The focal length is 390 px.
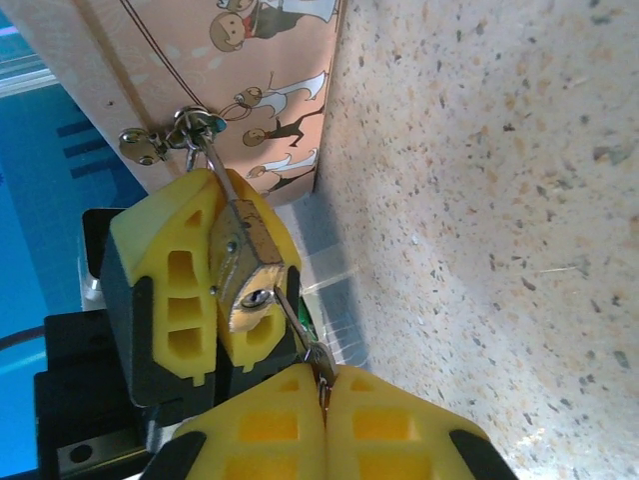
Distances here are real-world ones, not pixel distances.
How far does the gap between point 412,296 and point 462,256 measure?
51mm

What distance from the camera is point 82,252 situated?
18.5 cm

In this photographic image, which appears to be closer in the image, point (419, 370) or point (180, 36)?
point (180, 36)

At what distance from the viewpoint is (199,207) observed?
0.379 feet

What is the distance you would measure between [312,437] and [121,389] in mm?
106

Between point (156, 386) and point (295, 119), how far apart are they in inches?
4.50

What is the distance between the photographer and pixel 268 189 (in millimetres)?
223

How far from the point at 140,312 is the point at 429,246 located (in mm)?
91

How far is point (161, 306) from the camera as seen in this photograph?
112 millimetres

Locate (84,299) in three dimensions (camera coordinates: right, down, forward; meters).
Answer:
(-0.115, 0.027, 0.188)

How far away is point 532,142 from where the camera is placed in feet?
0.243

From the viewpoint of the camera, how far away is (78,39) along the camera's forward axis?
0.322 feet

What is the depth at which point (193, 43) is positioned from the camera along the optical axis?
0.363 ft

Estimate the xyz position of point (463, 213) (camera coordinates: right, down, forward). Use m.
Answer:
(0.038, -0.008, 0.104)

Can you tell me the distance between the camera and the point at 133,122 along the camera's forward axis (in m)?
0.129

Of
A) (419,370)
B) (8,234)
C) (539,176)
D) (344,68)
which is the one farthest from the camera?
(8,234)

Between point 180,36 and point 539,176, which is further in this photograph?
point 180,36
